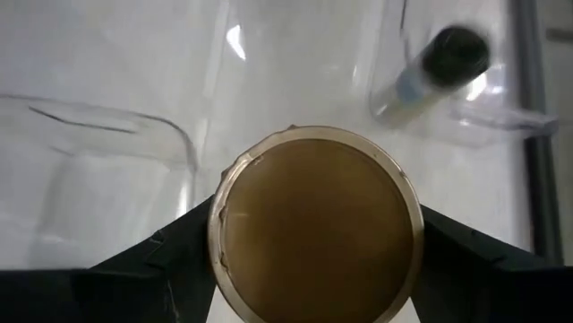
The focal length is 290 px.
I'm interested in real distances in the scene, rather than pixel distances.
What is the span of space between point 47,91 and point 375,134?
0.35 m

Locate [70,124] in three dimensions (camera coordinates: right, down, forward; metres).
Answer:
(-0.222, -0.038, 0.299)

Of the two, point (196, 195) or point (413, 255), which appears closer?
point (413, 255)

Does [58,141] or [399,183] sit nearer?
[399,183]

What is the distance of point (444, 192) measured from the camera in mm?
308

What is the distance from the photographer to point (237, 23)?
33.7cm

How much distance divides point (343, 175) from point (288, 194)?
0.02 metres

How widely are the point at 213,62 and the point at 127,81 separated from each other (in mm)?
94

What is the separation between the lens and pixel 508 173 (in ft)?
1.04

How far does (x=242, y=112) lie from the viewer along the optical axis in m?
0.31

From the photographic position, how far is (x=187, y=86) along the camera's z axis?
316 mm

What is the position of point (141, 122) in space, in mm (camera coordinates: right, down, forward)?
(-151, -40, 304)

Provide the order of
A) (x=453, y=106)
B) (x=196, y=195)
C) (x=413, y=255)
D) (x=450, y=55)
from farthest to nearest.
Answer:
(x=453, y=106) > (x=196, y=195) > (x=450, y=55) > (x=413, y=255)

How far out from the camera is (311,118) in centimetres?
31.7

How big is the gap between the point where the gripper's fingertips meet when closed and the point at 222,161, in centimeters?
20.6

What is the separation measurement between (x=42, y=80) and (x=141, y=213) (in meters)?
0.18

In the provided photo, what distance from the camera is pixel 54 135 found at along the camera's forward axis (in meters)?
0.30

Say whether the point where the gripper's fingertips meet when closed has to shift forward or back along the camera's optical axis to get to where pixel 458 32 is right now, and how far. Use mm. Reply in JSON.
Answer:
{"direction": "forward", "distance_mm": 113}

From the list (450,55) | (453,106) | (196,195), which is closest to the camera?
(450,55)

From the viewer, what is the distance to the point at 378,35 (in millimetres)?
345

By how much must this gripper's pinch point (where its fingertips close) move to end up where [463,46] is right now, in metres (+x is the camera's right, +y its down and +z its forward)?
(0.125, -0.106, 0.110)

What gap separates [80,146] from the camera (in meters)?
0.29

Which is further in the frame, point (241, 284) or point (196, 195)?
point (196, 195)

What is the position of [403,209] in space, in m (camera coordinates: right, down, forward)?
(0.033, 0.014, 0.082)

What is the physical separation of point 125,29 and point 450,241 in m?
0.38

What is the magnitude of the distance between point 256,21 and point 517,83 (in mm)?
315

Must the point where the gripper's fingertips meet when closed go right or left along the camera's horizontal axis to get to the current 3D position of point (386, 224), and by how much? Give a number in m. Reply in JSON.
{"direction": "right", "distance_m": 0.018}
